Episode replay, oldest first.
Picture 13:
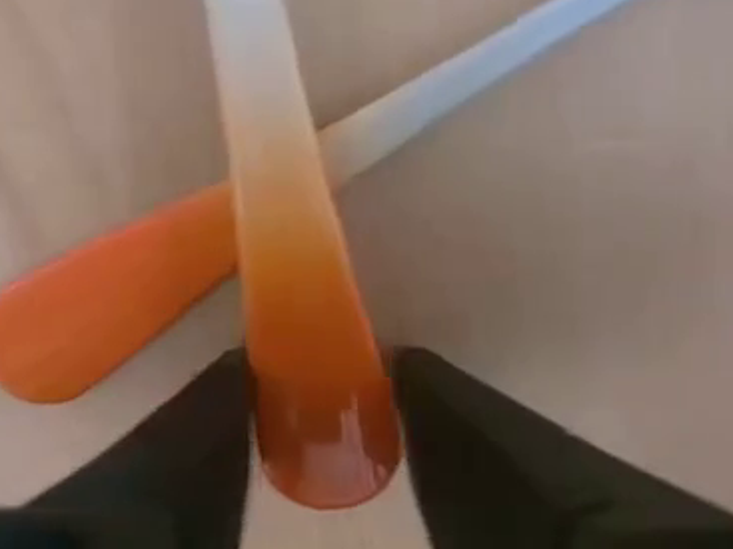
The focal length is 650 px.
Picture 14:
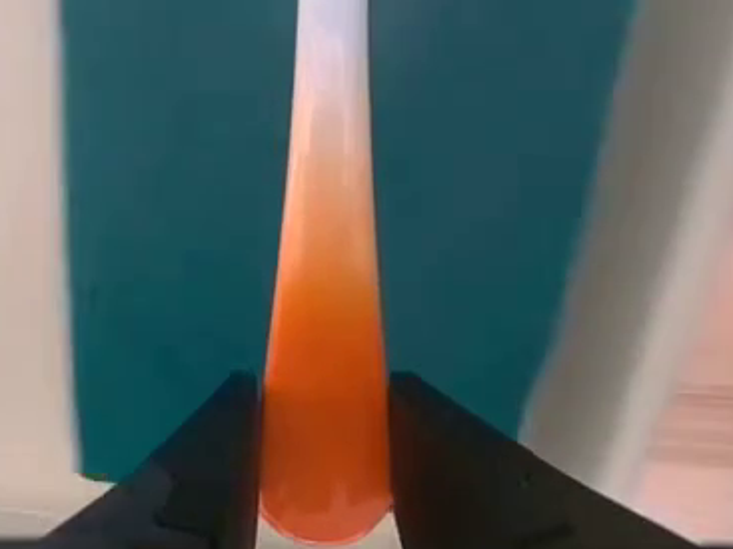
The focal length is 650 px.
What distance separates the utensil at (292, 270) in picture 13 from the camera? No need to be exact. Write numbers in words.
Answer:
nine centimetres
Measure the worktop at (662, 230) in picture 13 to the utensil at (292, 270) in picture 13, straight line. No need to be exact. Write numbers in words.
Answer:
five centimetres
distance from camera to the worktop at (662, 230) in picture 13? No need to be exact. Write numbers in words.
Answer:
ten centimetres
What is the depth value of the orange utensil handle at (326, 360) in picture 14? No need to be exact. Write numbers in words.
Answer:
ten centimetres
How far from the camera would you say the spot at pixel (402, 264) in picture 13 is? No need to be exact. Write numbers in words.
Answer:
ten centimetres
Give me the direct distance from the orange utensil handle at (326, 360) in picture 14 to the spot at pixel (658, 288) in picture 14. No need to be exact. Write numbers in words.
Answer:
ten centimetres
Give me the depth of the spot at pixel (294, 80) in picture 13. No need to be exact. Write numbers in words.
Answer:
eight centimetres
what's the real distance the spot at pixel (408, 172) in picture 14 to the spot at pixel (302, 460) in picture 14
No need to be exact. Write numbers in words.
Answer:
eight centimetres
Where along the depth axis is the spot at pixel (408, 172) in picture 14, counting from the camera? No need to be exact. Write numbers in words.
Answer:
sixteen centimetres
